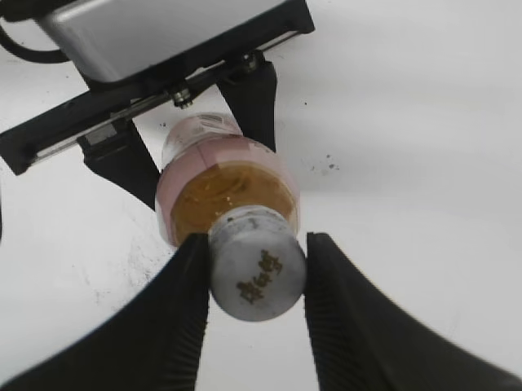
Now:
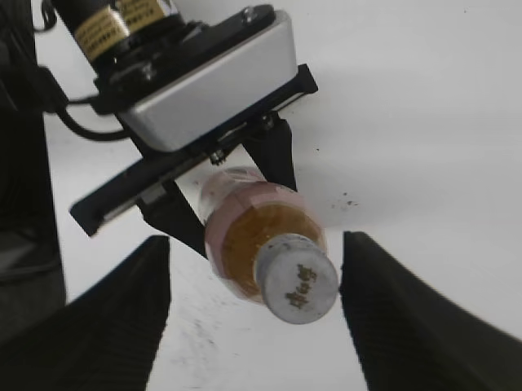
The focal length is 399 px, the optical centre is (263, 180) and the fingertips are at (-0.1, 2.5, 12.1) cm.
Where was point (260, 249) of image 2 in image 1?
[219, 218]
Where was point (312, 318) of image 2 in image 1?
[264, 317]
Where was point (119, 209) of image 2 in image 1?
[57, 147]
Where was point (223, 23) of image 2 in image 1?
out of view
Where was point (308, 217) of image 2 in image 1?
[283, 184]
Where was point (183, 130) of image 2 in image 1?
[127, 57]
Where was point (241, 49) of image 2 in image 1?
out of view
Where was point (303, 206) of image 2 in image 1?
[278, 170]
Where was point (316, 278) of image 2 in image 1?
[280, 270]
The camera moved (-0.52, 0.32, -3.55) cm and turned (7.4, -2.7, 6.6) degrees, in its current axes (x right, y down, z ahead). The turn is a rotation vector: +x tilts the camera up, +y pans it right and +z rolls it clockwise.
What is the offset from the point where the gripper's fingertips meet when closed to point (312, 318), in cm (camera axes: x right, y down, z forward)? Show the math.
Match in image 1: (264, 317)
Lens distortion: small
Without the rotation = (264, 317) rotated by (-7.4, 2.7, -6.6) degrees = (303, 376)
Parallax in y = 376 - 318 = 58 px
Pixels from centre = 376 - 180 = 196 px
Depth = (focal length · move down - pixels from centre · move ahead) / parallax = (399 · 0.32 - 196 · (-3.55)) / 58 = (127.68 - (-695.8)) / 58 = 823.48 / 58 = 14.2 cm
Right of the camera = (x - centre x) · depth / focal length = (312 - 263) · 14.2 / 399 = 1.7 cm
Down from the camera = (y - centre y) · depth / focal length = (318 - 180) · 14.2 / 399 = 4.9 cm
Offset = (right, down, depth) - fingertips = (1.7, 4.9, 14.2) - (-0.1, 2.5, 12.1) = (1.8, 2.4, 2.1) cm
Would closing now pinch that exact spot? no
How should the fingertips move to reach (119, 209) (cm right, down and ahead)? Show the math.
Match in image 1: (57, 147)
Lens distortion: small
Without the rotation = (57, 147) rotated by (-7.4, 2.7, -6.6) degrees = (81, 221)
Parallax in x = 81 - 119 = -38 px
Pixels from centre = 81 - 263 = -182 px
Depth = (focal length · move right - pixels from centre · move ahead) / parallax = (399 · (-0.52) - (-182) · (-3.55)) / (-38) = (-207.48 - 646.1) / (-38) = -853.58 / (-38) = 22.5 cm
Right of the camera = (x - centre x) · depth / focal length = (119 - 263) · 22.5 / 399 = -8.1 cm
Down from the camera = (y - centre y) · depth / focal length = (209 - 180) · 22.5 / 399 = 1.6 cm
Offset = (right, down, depth) - fingertips = (-8.1, 1.6, 22.5) - (-0.1, 2.5, 12.1) = (-8.0, -0.9, 10.4) cm
Would closing now pinch that exact spot? no
